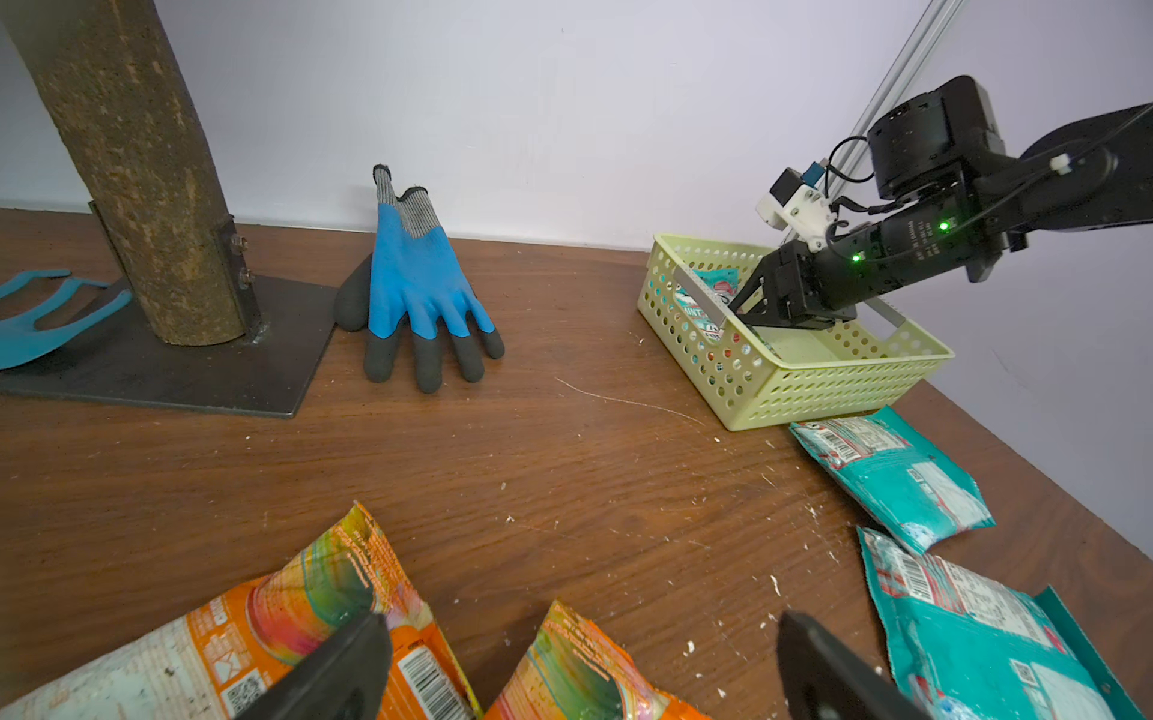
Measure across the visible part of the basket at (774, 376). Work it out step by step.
True size ≈ 29.8 cm
Edges: (641, 290), (890, 403)
Size in pixels = sqrt((890 - 641)^2 + (403 - 290)^2) = 273 px
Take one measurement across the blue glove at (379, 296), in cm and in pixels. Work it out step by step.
True size ≈ 12.3 cm
Edges: (335, 319), (456, 258)
Size in pixels = sqrt((456 - 335)^2 + (319 - 258)^2) = 136 px
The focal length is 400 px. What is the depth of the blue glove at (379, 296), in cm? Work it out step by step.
Distance = focal length * true size / size in pixels = 400 * 12.3 / 136 = 36.2 cm
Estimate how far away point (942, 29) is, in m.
0.575
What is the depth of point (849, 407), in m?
0.429
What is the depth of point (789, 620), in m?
0.088
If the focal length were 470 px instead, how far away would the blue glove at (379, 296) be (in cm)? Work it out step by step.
Distance = focal length * true size / size in pixels = 470 * 12.3 / 136 = 42.5 cm
